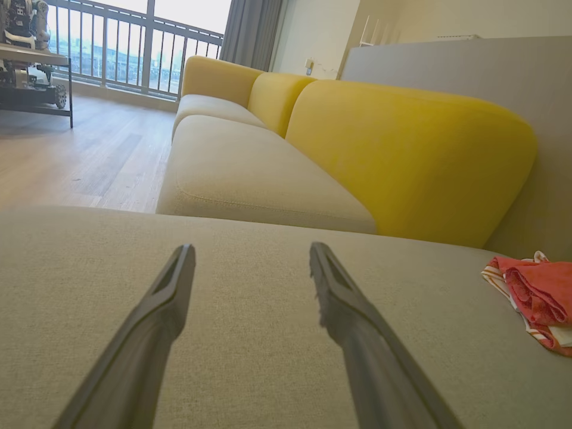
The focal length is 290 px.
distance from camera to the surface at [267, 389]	22.4 cm
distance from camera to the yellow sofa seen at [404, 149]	84.2 cm
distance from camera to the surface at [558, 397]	31.7 cm
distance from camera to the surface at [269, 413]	20.9 cm
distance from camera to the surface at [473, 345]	34.6 cm
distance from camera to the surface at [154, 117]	295.7 cm
